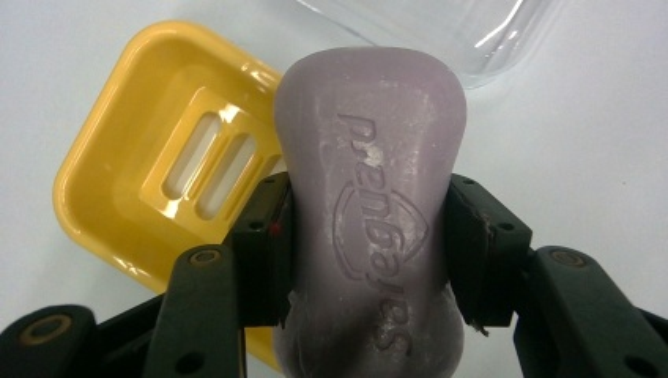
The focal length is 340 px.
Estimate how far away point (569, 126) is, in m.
0.149
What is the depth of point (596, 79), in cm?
14.7
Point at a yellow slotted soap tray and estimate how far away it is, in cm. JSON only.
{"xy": [175, 151], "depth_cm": 14.8}
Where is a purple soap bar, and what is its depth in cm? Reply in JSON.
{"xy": [369, 111], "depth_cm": 8.0}
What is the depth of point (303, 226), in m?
0.085
